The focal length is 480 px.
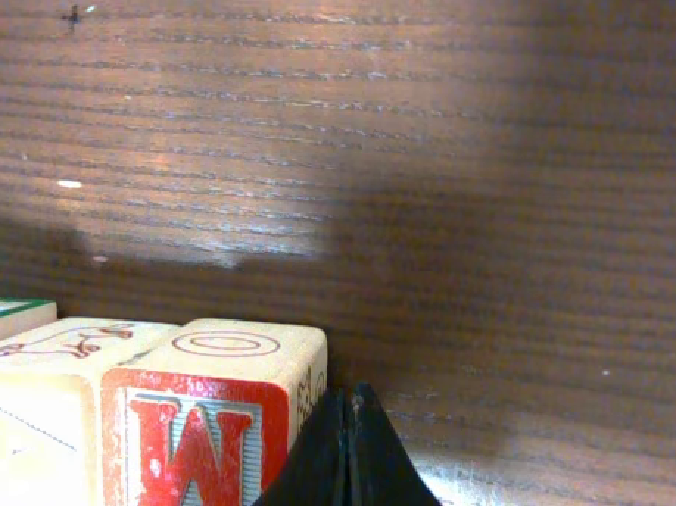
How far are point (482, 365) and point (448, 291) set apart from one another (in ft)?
0.053

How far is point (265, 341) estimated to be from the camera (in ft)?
0.293

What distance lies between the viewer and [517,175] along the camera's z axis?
9.0 centimetres

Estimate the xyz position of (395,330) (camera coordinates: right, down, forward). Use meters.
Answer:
(0.012, 0.016, 0.096)

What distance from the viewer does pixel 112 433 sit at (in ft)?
0.255

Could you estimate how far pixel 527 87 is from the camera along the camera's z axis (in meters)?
0.089

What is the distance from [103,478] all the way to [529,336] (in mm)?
80

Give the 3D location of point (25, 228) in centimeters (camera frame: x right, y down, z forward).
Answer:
(-7.0, -0.5, 10.7)

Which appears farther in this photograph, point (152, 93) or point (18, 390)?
point (152, 93)

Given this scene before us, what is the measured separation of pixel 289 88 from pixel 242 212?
27mm

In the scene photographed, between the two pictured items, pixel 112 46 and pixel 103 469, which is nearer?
pixel 103 469

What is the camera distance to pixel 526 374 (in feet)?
0.306

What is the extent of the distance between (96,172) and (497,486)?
4.20 inches

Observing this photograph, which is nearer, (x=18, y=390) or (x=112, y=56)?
(x=18, y=390)

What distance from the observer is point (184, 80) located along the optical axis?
9.8 cm

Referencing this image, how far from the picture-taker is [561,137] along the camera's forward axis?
0.291 ft

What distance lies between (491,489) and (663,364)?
41mm

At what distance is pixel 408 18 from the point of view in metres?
0.091

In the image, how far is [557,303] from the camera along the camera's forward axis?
0.091 meters

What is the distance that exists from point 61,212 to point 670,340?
0.417 ft

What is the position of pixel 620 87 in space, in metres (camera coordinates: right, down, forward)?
(0.052, -0.030, 0.087)
